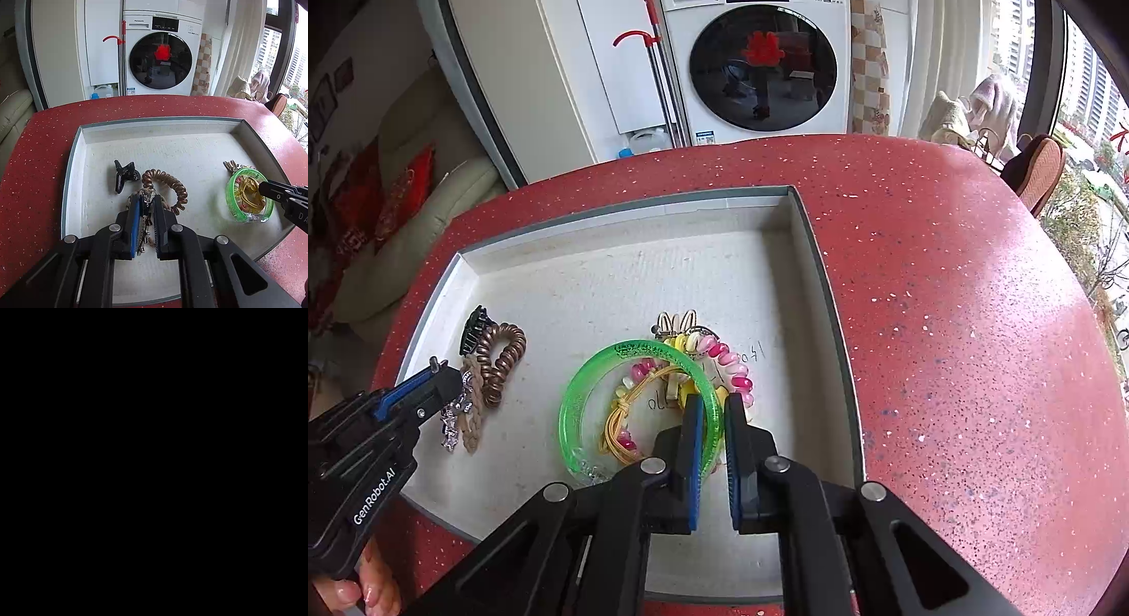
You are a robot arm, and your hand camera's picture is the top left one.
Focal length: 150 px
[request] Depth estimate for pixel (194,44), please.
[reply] Around 0.892 metres
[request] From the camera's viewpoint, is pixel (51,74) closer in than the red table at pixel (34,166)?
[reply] No
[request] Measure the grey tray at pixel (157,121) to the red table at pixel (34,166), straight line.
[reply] Around 0.210 metres
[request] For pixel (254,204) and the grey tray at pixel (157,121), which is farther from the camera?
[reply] The grey tray at pixel (157,121)
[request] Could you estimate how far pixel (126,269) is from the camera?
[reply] Around 0.105 metres
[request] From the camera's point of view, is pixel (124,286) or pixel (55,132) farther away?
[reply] Pixel (55,132)
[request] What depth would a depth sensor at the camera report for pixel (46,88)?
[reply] Around 0.635 metres
